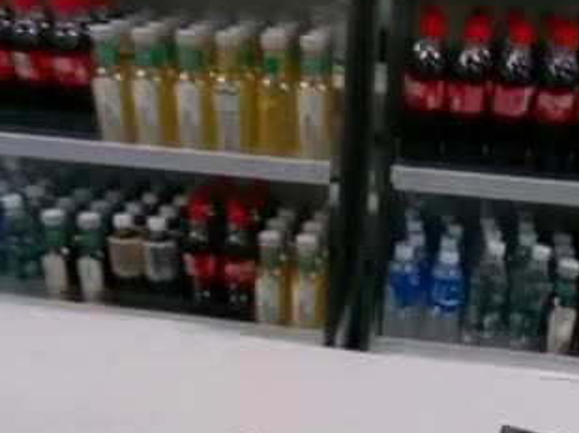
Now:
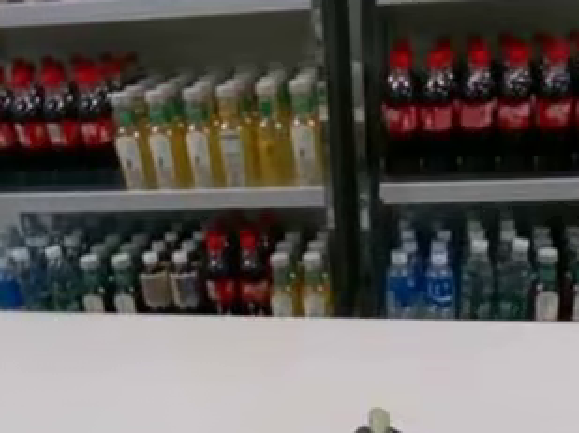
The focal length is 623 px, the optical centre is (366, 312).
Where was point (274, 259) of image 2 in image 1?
[263, 238]
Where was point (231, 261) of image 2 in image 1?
[214, 234]
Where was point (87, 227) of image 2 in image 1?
[54, 177]
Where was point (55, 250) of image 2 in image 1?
[15, 199]
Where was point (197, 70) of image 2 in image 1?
[196, 11]
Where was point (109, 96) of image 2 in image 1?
[90, 29]
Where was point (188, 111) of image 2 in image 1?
[180, 57]
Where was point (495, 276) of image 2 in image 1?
[509, 283]
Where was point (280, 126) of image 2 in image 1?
[285, 87]
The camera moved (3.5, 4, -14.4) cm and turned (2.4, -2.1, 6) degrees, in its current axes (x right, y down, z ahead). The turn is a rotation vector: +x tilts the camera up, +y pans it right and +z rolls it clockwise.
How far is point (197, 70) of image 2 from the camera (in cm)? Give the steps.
In image 1: (196, 11)
Lens distortion: small
Without the rotation = (196, 11) rotated by (-2.4, 2.1, -6) degrees = (195, 63)
Disparity in y = 63 - 70 = -7 px, too small to triangulate
Depth by eye ~ 147.4 cm
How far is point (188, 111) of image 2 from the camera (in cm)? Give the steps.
In image 1: (180, 57)
Lens distortion: small
Without the rotation = (180, 57) rotated by (-2.4, 2.1, -6) degrees = (184, 108)
Disparity in x = 184 - 188 = -4 px, too small to triangulate
Depth by eye ~ 124.9 cm
